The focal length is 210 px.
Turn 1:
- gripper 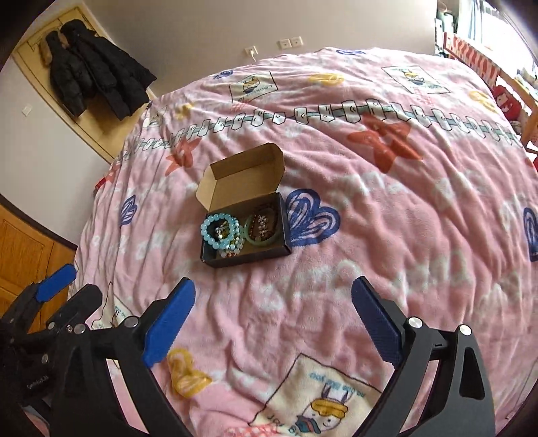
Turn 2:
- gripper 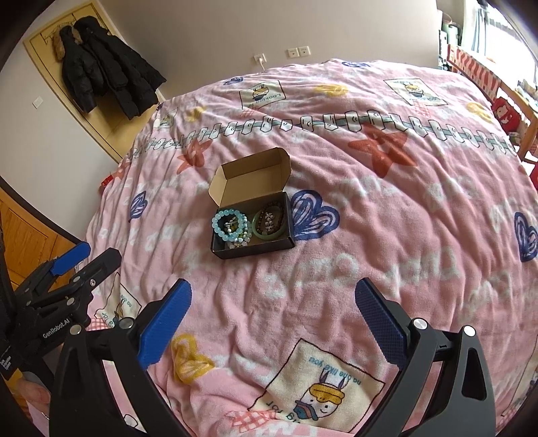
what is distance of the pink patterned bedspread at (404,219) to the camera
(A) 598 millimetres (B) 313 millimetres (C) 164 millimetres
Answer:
(B)
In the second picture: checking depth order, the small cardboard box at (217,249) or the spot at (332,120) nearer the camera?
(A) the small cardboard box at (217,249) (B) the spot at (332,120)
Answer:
(A)
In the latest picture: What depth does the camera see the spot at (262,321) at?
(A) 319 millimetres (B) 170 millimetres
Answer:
(A)
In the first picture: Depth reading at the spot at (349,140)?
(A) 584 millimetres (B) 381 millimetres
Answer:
(B)
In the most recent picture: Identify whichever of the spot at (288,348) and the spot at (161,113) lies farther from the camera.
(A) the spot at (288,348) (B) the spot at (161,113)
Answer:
(B)
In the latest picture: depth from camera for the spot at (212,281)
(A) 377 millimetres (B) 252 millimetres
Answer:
(A)
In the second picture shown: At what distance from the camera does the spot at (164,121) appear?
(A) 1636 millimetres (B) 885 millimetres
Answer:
(B)
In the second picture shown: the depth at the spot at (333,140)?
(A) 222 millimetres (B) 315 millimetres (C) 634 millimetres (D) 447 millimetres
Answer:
(D)
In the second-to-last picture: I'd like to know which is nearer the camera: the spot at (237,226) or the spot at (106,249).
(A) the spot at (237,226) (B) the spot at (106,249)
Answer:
(A)
